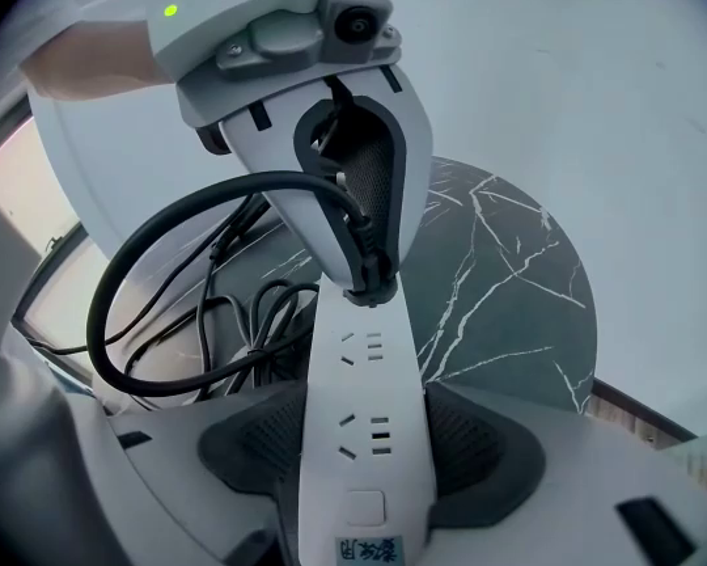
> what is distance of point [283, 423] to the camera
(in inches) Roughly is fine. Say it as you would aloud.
Three inches.
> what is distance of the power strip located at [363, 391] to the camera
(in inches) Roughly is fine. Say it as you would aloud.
Three inches.
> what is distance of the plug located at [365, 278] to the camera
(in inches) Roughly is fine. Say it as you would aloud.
Four inches.
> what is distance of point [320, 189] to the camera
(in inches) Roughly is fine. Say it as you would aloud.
Three inches.
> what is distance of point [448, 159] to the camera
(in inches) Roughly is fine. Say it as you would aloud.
Sixteen inches.
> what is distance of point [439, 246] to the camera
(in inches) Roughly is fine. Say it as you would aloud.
Seven inches.
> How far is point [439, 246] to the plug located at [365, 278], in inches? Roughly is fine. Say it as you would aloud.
Five inches.
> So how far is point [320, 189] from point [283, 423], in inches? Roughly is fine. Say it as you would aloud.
Four inches.
